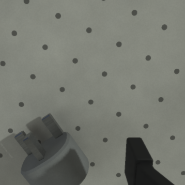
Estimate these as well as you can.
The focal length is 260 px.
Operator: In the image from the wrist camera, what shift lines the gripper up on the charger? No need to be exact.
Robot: Right: 0 centimeters, then down: 1 centimeter.
